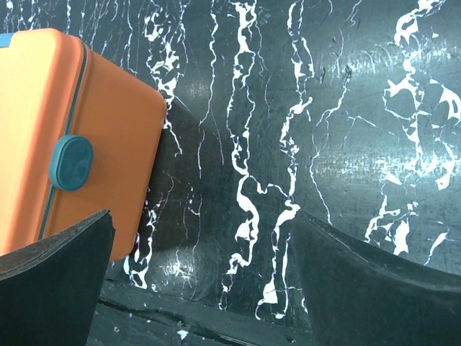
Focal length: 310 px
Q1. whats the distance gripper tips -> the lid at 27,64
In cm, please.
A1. Around 21.3 cm.

